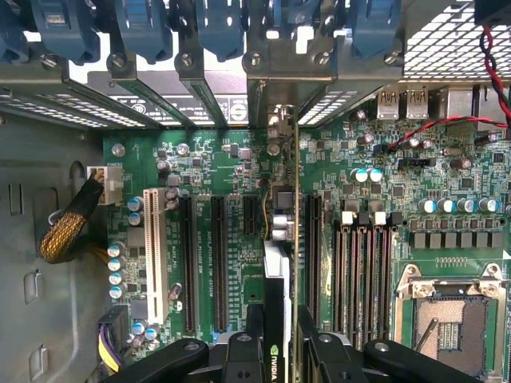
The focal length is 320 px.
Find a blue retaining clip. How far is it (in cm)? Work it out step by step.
Location: (219, 28)
Opposite edges: (198, 32), (243, 27)
Size in pixels = sqrt((243 - 198)**2 + (32 - 27)**2) = 45 px
True size ~ 1.2 cm
Depth = focal length * true size / size in pixels = 320 * 1.2 / 45 = 8.5 cm
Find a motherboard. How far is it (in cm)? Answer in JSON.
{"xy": [231, 171], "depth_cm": 20.6}
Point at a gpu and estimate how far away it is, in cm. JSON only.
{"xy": [281, 263], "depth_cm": 14.1}
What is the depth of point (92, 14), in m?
0.084
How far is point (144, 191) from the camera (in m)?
0.193
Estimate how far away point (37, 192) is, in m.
0.153
